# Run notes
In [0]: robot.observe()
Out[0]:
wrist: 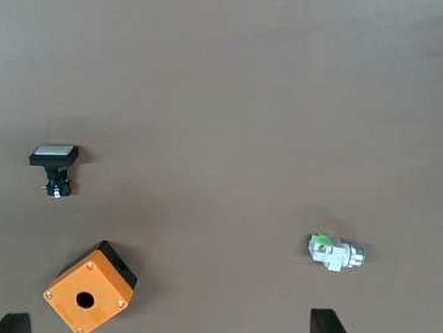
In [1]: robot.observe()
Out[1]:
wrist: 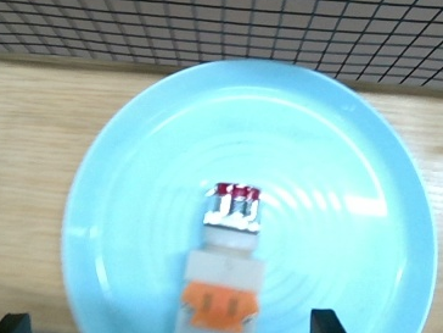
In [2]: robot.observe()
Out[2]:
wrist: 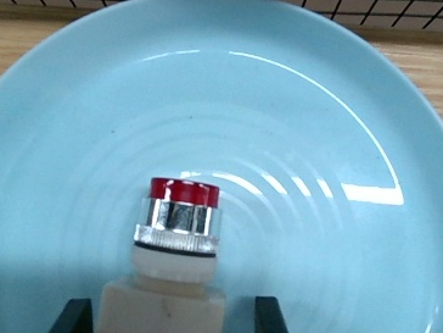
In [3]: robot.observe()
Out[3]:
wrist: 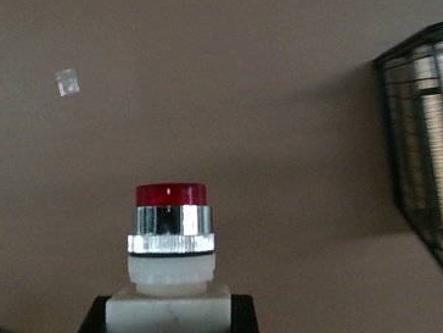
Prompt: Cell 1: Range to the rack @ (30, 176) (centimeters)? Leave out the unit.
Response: 25.9

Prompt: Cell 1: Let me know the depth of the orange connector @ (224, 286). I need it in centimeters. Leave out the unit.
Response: 22.0

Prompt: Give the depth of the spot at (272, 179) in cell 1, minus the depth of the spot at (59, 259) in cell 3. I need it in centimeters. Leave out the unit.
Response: -34.2

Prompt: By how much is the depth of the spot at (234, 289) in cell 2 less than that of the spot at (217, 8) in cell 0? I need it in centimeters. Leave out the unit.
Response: 36.4

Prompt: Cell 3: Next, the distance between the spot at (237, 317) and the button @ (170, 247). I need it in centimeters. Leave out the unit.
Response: 2.9

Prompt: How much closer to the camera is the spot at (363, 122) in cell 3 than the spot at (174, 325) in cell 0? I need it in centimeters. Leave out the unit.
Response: 13.4

